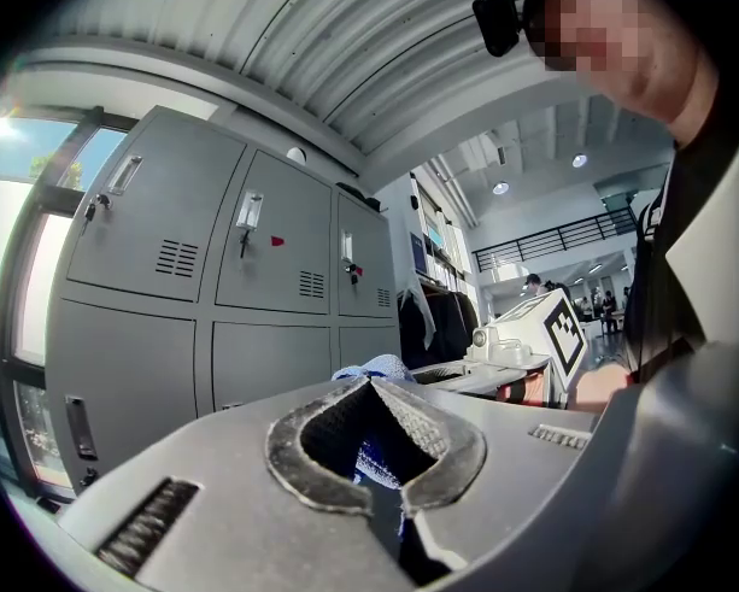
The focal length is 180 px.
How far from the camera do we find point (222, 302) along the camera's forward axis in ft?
0.92

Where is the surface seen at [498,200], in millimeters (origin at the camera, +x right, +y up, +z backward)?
(4316, 3158, -4902)

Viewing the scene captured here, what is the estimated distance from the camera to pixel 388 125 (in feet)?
3.77

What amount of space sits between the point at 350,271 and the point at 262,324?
0.946 ft

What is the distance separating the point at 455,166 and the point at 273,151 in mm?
5097

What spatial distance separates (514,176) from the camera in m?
3.84

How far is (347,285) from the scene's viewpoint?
1.744 feet

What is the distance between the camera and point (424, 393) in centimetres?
8.5

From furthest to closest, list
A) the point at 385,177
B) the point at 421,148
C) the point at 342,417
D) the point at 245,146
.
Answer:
the point at 385,177 > the point at 421,148 > the point at 245,146 > the point at 342,417

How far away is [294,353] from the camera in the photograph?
0.37 metres

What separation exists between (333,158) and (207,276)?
1.51 m

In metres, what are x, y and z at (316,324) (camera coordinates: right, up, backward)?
(-0.128, -0.070, -0.427)

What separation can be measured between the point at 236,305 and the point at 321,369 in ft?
0.77

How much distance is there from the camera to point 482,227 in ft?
17.86

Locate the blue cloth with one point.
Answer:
(375, 464)

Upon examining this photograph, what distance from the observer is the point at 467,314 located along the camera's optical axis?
1.53 meters

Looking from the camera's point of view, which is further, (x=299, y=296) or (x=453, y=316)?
(x=453, y=316)

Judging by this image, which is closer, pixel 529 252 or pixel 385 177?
pixel 385 177
